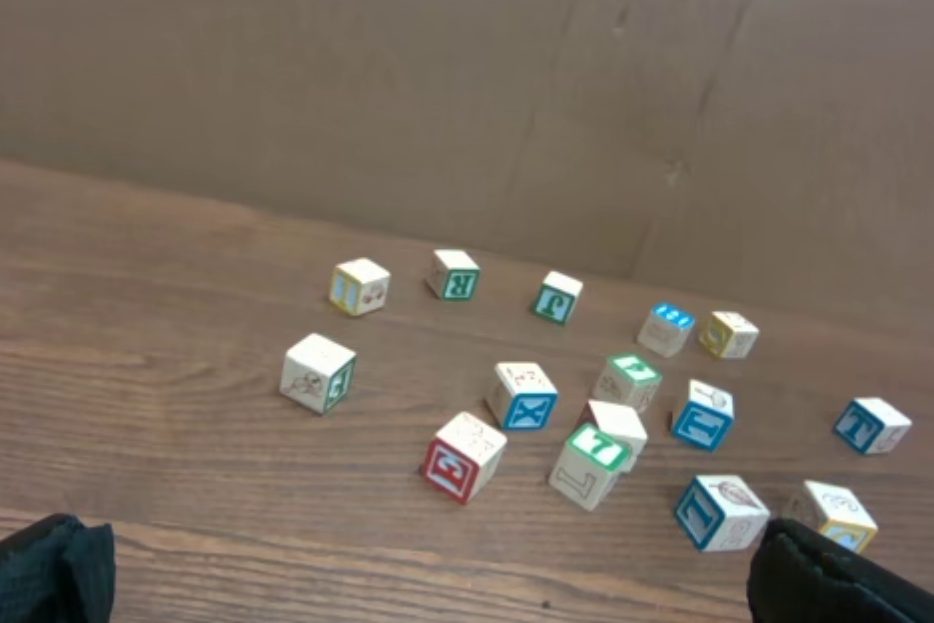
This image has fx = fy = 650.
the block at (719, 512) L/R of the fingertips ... right
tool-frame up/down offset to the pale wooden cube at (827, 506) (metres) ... 0.18 down
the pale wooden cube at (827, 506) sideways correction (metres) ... 0.24 right
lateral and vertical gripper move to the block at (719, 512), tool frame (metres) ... 0.16 right, 0.16 down
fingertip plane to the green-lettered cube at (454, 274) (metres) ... 0.41
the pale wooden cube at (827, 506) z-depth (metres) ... 0.36
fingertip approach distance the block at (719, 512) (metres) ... 0.19
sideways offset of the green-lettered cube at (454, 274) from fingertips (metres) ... 0.04 right
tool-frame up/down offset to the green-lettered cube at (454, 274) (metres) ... 0.12 down
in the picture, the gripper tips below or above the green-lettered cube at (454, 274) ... below
